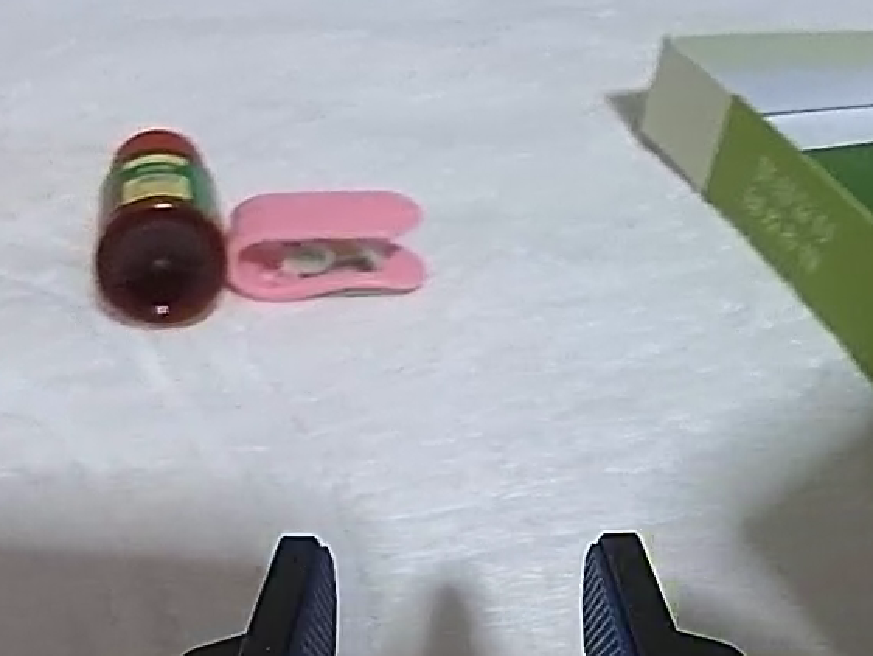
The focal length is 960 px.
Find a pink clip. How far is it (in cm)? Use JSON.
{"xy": [295, 246], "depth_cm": 22.6}
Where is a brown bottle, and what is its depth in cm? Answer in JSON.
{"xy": [157, 260], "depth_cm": 20.6}
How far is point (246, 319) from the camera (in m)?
0.23
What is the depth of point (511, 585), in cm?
18.1
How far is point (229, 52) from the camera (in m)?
0.32
